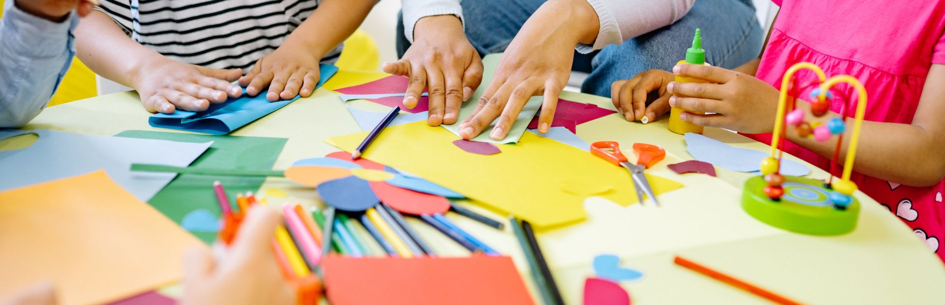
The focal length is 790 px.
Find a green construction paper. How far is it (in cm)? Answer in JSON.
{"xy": [213, 157], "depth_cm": 69.6}
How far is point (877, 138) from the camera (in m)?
0.757
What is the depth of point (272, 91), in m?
0.867
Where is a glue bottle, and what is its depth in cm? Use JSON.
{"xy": [676, 112], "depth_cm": 78.6}
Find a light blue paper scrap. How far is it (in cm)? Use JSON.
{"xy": [736, 156], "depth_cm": 72.7}
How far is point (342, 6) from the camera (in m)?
1.101
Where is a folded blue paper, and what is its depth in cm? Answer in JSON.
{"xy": [229, 111], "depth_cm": 81.3}
